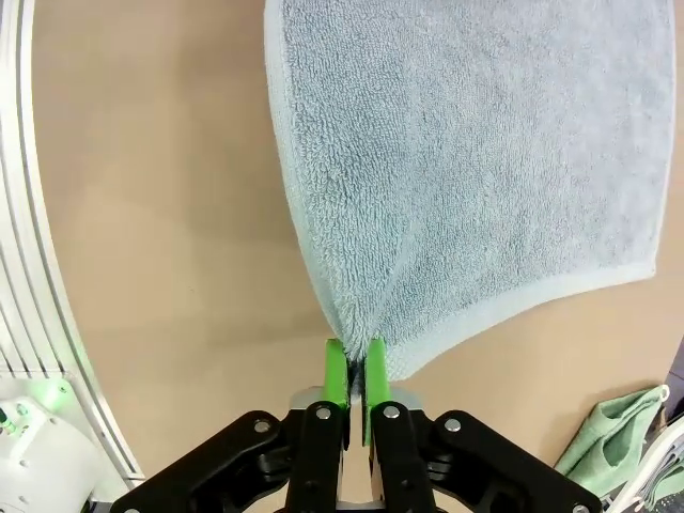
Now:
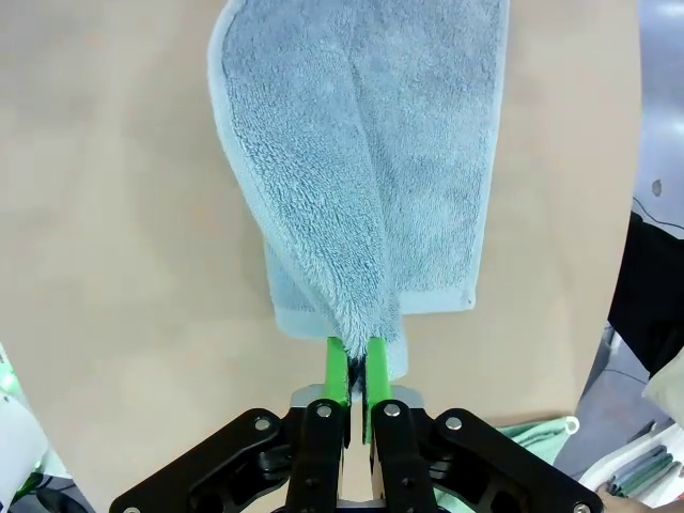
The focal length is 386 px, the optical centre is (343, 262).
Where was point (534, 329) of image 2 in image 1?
[660, 300]
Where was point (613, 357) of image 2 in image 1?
hidden
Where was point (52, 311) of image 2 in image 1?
[189, 306]
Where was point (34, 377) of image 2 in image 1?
[139, 400]
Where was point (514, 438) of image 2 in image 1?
[633, 406]
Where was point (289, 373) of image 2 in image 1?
[484, 357]
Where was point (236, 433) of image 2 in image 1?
on the gripper
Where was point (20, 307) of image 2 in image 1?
[131, 303]
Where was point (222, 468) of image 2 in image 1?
on the gripper
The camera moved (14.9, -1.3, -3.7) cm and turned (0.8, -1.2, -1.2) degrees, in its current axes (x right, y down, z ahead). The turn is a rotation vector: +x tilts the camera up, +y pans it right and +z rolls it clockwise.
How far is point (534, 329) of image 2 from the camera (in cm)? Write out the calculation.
Same point in image 1: (660, 300)
Lens distortion: too large to triangulate
Depth ≈ 32.2 cm
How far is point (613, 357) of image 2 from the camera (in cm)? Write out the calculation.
Same point in image 1: hidden, so can't triangulate
Depth ≈ 160.1 cm
